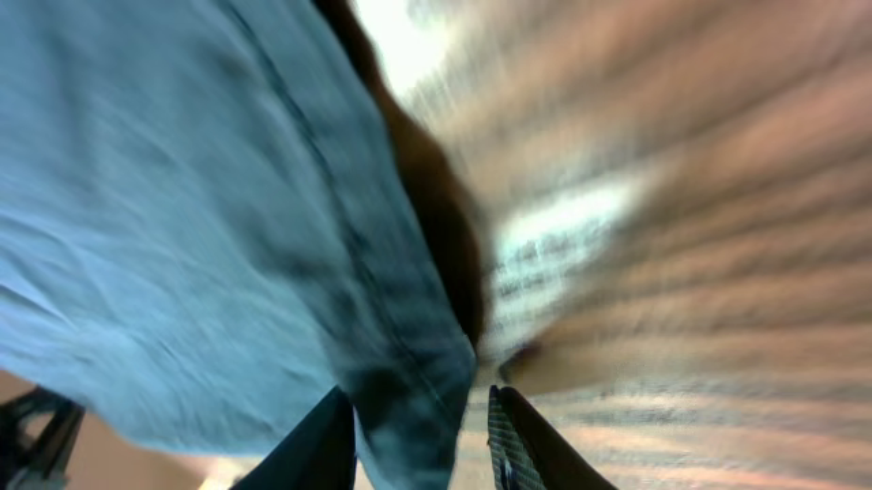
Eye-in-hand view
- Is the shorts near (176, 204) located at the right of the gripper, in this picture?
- No.
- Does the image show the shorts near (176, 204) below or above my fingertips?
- Above.
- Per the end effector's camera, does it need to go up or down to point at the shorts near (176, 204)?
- Up.
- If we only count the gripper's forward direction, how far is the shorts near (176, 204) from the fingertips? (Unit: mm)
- 19 mm.
